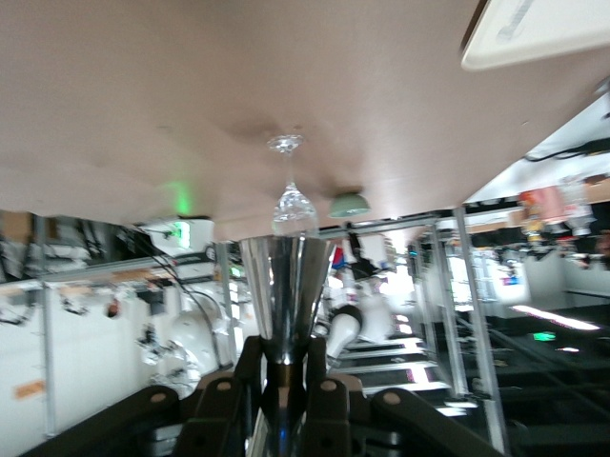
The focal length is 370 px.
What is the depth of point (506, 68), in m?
0.482
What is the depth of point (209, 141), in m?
0.597
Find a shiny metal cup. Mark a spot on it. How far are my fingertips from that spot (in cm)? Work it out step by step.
Where the fingertips would meet: pixel (284, 372), depth ≈ 16.4 cm
Shiny metal cup: pixel (287, 267), depth ≈ 14.0 cm
Forward = object depth - fingertip depth = 14.0 - 16.4 = -2.4 cm
Right of the fingertips ≈ 0.3 cm
Down from the fingertips ≈ -4.9 cm
Total distance = √(forward² + right² + down²) = √((-2.4)² + 0.3² + (-4.9)²) = 5.5 cm
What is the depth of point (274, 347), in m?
0.142
